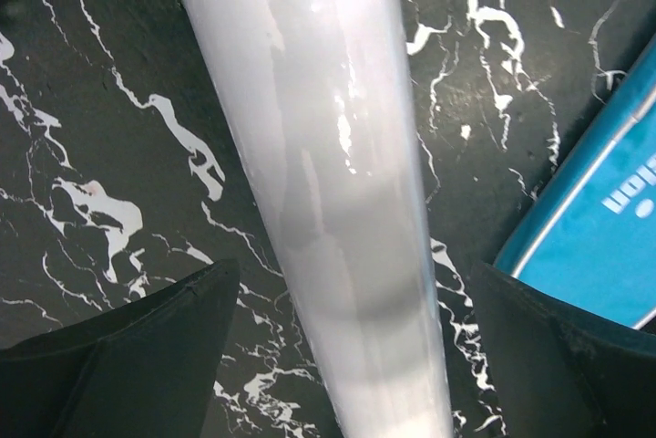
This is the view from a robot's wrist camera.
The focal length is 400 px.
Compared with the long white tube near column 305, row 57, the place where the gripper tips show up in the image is lower.
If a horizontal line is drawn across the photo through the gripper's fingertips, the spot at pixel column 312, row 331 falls below it.
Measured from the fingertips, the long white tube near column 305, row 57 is 8 cm away.
